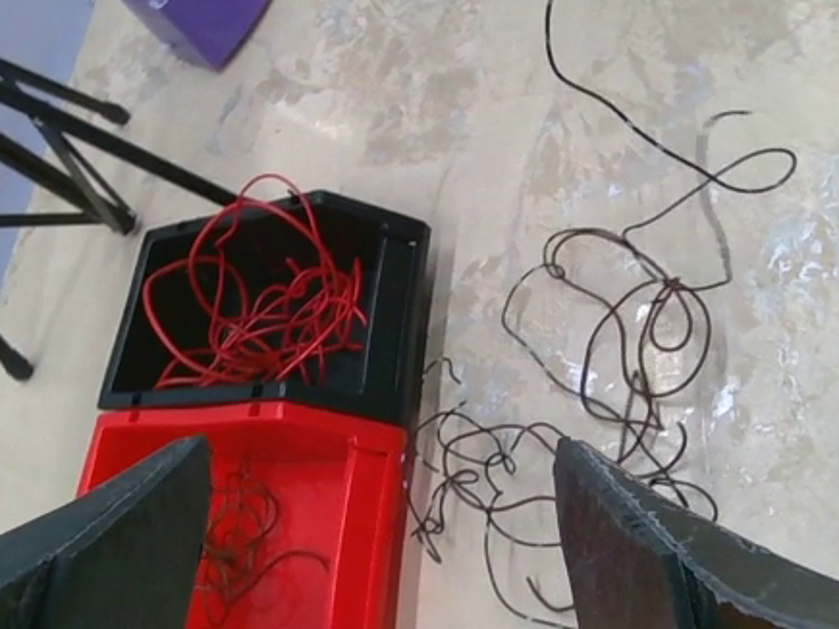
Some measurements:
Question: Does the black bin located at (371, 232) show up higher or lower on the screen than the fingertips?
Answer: higher

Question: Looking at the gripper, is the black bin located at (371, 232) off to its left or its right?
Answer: left

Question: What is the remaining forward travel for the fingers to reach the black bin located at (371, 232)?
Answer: 24.5 cm

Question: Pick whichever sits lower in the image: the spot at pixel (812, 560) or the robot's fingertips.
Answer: the spot at pixel (812, 560)

